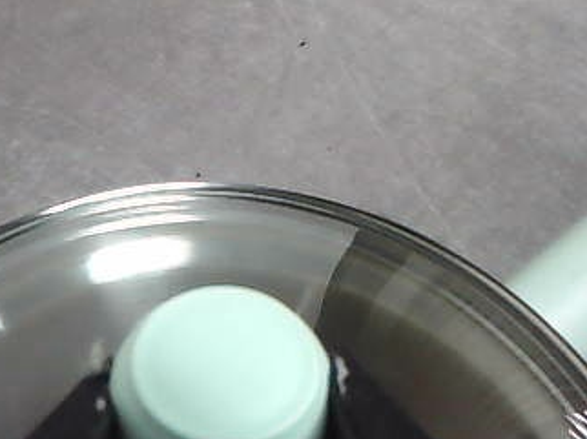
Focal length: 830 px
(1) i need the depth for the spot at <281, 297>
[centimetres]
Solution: 18.7
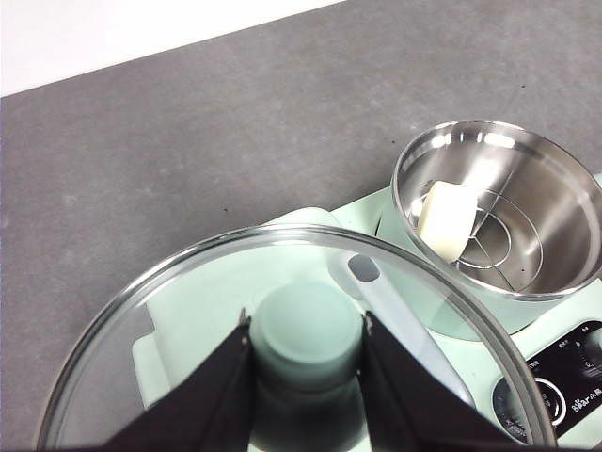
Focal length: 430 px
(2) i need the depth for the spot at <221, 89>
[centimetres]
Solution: 56.6
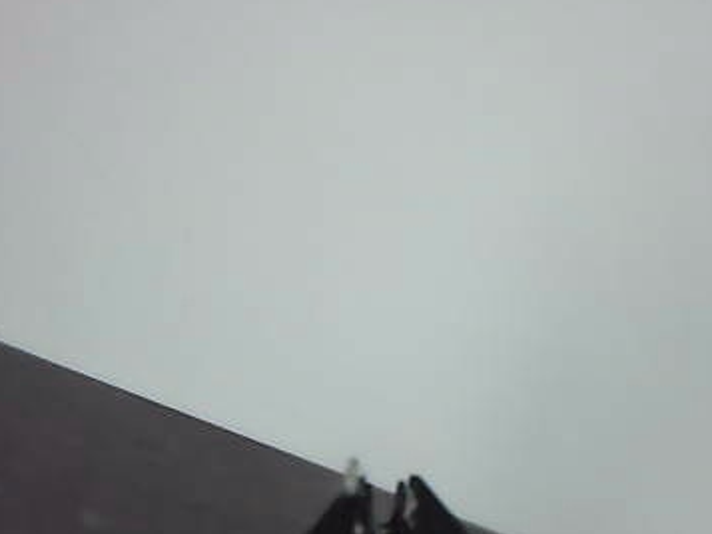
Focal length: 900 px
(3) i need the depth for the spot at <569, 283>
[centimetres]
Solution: 83.0
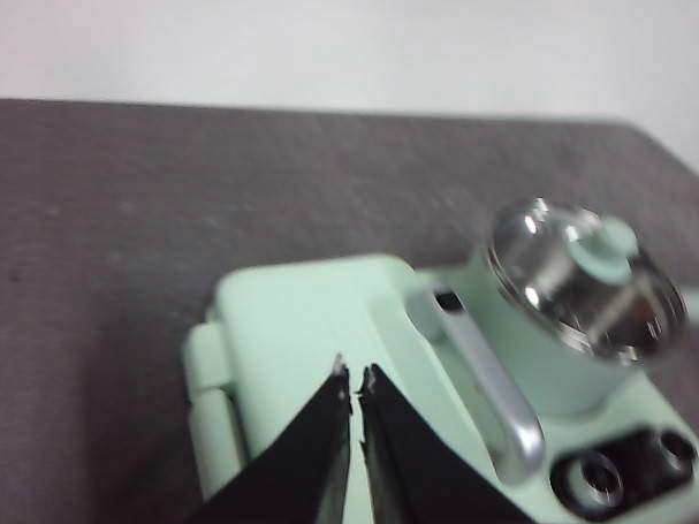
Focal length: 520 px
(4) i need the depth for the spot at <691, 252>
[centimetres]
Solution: 74.3
